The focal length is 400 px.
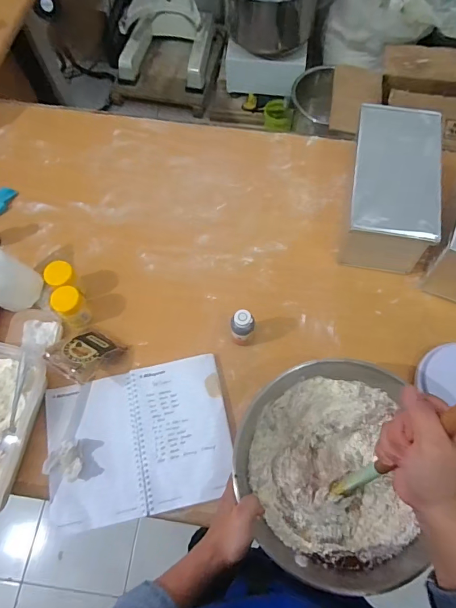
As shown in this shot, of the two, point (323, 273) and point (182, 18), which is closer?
point (323, 273)

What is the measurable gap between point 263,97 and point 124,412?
1621mm

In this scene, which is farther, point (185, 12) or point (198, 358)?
point (185, 12)

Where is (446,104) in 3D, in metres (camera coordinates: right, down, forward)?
(0.443, -0.400, 0.819)

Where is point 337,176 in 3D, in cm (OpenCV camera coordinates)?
(21.0, -23.9, 76.9)

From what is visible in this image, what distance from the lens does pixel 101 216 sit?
0.758 m

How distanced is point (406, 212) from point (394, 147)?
12.7 cm

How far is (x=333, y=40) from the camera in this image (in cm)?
170.0

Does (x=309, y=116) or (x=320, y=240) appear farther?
(x=309, y=116)

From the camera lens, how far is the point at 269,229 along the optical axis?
28.86 inches

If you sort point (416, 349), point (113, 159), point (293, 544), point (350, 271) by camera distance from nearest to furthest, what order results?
1. point (293, 544)
2. point (416, 349)
3. point (350, 271)
4. point (113, 159)

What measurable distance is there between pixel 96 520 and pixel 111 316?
1.002 feet

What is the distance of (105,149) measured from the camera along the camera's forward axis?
2.686 ft

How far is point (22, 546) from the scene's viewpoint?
1165 millimetres

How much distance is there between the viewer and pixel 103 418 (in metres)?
0.600

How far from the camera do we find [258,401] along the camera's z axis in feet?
1.696

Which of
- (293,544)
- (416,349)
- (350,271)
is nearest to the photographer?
(293,544)

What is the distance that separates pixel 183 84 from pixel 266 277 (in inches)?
63.65

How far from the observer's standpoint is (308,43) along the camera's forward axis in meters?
1.712

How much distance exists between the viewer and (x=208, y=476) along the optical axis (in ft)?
1.802

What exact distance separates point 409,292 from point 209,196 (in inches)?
15.62

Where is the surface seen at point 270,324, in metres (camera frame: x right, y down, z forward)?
(0.071, 0.036, 0.654)

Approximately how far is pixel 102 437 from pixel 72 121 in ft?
2.105
